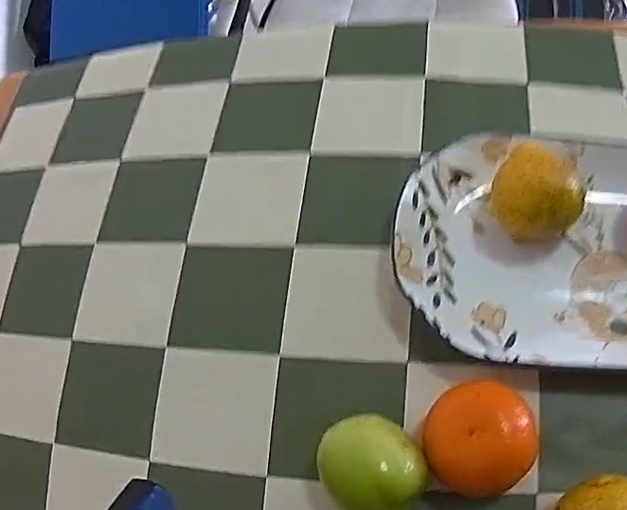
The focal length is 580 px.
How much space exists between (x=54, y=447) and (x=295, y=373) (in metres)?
0.18

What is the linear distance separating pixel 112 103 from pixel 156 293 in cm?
19.8

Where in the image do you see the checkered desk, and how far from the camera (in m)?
(216,278), 0.388 m

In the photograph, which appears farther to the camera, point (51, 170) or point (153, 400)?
point (51, 170)

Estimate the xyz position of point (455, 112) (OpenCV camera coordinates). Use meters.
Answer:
(0.102, -0.107, 0.412)

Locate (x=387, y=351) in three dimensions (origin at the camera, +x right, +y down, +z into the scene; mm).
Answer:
(44, 58, 344)

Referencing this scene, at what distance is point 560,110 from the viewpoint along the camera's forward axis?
399 mm

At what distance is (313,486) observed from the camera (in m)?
0.32

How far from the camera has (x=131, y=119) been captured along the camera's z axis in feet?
1.54

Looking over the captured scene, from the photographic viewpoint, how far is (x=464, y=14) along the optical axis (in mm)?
862

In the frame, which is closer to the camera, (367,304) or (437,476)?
(437,476)

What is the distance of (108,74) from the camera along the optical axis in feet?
1.66

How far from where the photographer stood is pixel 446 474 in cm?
27.3

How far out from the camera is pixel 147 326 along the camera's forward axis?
383 millimetres

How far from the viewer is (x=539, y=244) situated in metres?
0.35

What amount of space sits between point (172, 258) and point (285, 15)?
0.66 metres

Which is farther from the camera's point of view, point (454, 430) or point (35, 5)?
point (35, 5)

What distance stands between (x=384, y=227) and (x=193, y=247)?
0.435ft
